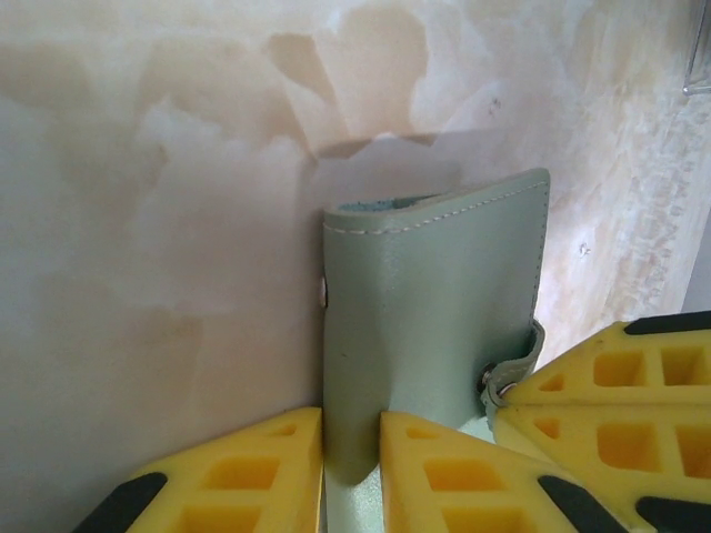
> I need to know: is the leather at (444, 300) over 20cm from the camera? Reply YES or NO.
NO
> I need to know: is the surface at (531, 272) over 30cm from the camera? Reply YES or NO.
NO
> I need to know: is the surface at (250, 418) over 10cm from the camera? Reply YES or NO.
NO
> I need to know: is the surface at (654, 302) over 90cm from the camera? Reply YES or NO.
NO
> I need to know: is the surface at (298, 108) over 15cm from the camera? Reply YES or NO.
NO
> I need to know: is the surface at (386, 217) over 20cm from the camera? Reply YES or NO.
NO
